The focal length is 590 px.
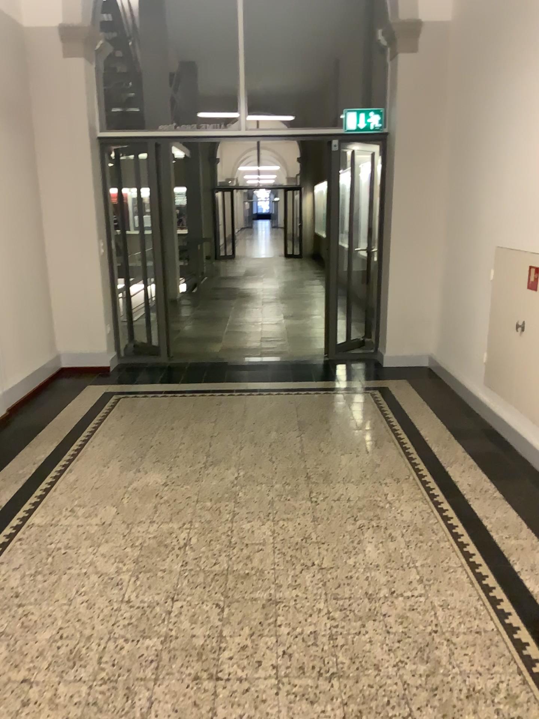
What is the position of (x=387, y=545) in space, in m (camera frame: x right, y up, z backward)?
(0.54, -0.87, -2.69)

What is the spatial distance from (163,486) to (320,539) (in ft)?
3.25

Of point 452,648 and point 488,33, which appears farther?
point 488,33

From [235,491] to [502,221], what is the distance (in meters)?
2.51

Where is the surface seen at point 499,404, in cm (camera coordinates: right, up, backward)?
(158, -36, -405)

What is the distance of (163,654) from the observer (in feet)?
6.69

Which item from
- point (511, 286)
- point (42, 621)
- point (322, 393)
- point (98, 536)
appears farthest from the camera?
point (322, 393)

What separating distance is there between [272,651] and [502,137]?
135 inches

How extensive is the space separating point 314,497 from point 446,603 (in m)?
1.00

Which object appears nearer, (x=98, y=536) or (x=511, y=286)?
(x=98, y=536)

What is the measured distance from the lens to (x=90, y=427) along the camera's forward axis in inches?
163

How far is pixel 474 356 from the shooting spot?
4352 millimetres

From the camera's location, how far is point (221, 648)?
6.77 ft

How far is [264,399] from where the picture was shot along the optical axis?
471 centimetres

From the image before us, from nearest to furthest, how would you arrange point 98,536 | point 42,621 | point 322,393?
point 42,621, point 98,536, point 322,393

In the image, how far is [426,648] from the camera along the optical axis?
2.05 meters

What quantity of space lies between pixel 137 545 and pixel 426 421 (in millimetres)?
2303

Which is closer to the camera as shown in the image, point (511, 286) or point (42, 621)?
point (42, 621)

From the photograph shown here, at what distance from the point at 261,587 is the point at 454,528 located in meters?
1.01

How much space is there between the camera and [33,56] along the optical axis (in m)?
4.87

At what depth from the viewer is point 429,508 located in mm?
3014

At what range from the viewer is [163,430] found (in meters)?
4.09

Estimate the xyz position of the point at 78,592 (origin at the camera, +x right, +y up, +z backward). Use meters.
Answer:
(-0.76, -0.96, -2.37)
